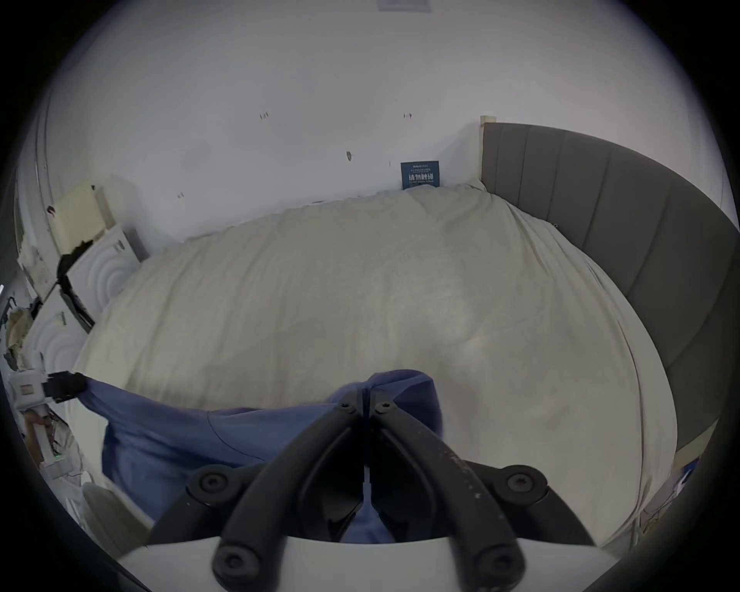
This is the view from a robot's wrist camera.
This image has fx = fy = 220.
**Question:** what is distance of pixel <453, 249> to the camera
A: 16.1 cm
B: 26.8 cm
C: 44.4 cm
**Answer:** C

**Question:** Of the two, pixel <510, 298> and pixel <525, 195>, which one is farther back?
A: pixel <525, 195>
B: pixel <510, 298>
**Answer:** A

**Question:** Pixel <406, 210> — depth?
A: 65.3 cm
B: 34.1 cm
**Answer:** A

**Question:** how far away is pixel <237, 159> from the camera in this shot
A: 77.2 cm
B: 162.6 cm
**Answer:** A

